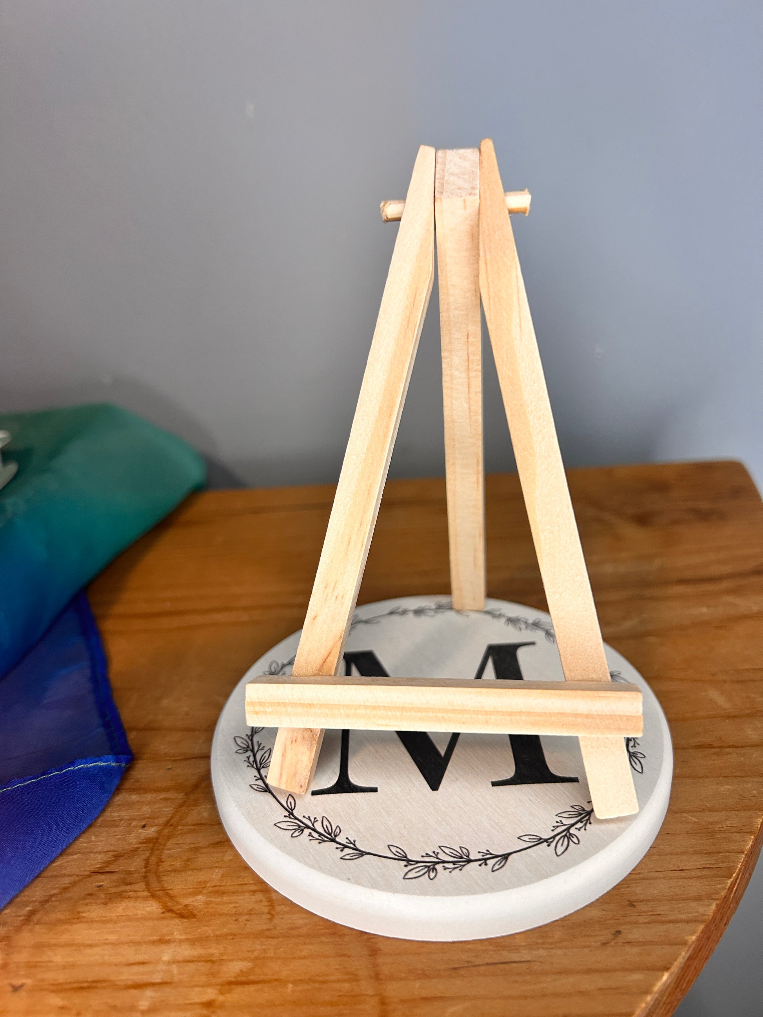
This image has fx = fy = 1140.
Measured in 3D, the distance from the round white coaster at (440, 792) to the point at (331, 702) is 34 mm.
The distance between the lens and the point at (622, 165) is 361 mm.
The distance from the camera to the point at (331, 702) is 247 mm.
